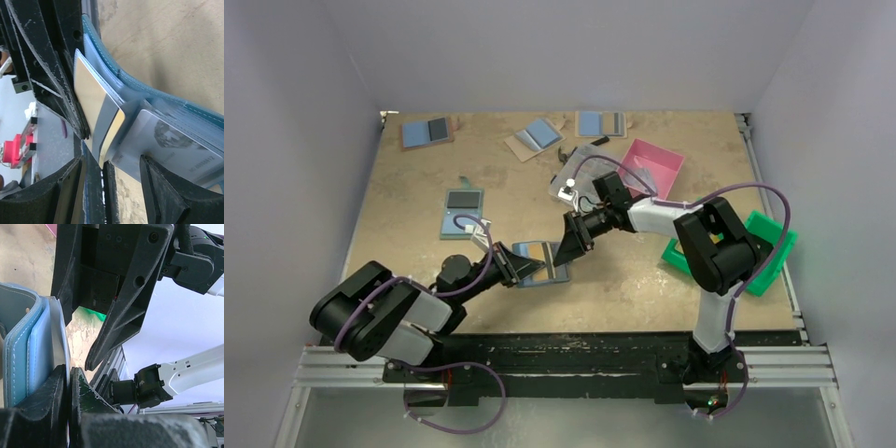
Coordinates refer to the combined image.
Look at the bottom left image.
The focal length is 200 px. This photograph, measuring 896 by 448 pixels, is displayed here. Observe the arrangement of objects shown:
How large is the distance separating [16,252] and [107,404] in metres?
0.273

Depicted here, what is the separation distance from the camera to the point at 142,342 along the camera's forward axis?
80.5 centimetres

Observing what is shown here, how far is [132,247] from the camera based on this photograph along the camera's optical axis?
17.5 cm

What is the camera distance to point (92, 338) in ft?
1.691

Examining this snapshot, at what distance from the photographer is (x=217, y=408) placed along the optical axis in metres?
0.789

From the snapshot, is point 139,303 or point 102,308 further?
point 102,308

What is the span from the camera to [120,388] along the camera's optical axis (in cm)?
52.2

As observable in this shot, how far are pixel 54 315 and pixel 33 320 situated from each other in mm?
21

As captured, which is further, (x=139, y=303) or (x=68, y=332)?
(x=68, y=332)

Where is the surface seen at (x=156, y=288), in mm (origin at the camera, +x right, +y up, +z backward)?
(150, 166, -739)

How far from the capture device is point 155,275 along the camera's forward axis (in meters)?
0.183

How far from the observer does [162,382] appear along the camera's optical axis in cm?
46.9

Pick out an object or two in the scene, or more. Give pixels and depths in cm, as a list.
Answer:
- blue cover (20,359): 9.0 cm

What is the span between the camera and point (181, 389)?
467 mm

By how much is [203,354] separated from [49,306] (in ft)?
1.313

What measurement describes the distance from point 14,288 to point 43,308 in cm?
4.9

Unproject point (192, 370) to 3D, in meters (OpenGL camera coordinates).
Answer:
(0.163, -0.072, -0.446)

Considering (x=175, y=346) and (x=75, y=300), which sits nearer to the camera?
(x=75, y=300)
